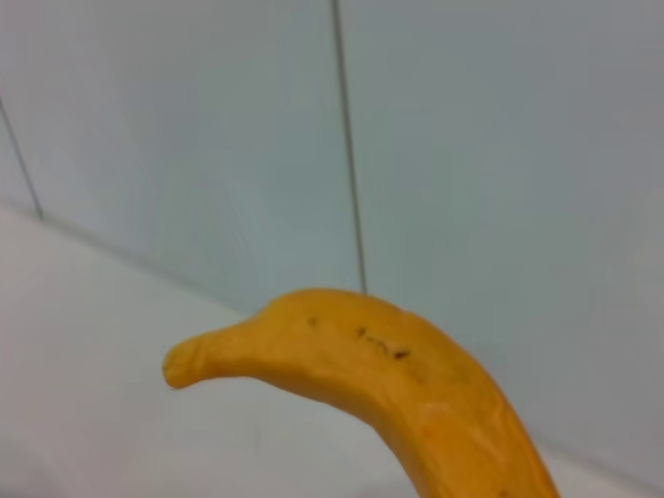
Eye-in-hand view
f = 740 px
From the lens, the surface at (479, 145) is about 339 mm away.
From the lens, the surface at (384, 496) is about 402 mm away.
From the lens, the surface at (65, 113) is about 541 mm away.
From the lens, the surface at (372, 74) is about 356 mm away.
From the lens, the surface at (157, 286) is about 600 mm away.
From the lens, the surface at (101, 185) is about 564 mm away.
